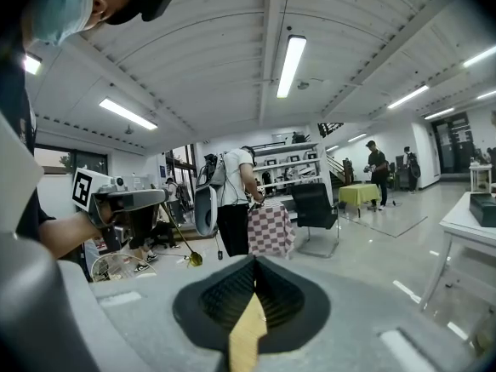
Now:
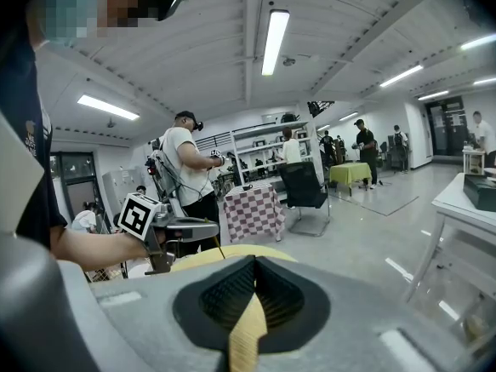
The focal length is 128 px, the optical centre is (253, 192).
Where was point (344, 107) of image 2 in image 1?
[353, 128]
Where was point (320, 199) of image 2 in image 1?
[330, 220]
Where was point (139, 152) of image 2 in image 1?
[152, 161]
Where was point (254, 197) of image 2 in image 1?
[266, 216]
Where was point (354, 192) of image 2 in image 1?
[363, 213]
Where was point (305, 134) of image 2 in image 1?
[315, 155]
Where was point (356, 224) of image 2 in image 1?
[365, 245]
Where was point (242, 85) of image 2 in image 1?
[257, 105]
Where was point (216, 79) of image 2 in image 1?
[233, 98]
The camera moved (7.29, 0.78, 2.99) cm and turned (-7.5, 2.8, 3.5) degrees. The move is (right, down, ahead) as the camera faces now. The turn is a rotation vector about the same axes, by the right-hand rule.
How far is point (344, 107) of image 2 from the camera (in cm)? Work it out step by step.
Same point in image 1: (353, 128)
Lens distortion: too large to triangulate
Estimated depth ≈ 405.7 cm
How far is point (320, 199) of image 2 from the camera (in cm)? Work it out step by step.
Same point in image 1: (330, 220)
Lens distortion: too large to triangulate
Estimated depth ≈ 150.3 cm
